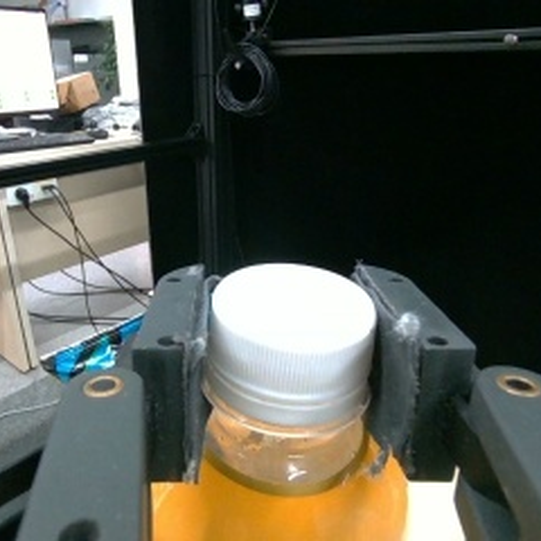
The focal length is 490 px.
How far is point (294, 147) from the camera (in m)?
1.338
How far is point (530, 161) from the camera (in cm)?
100.6
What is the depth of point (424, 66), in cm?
108.0
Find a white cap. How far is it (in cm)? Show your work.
Pixel: (291, 312)
Opposite edges: (210, 337), (370, 353)
Size in the image = sqrt((370 - 210)^2 + (353 - 337)^2) = 161 px
Real size: about 2.5 cm
Distance = focal length * real size / size in the image = 490 * 2.5 / 161 = 7.6 cm
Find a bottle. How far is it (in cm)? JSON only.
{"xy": [289, 485], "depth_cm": 7.6}
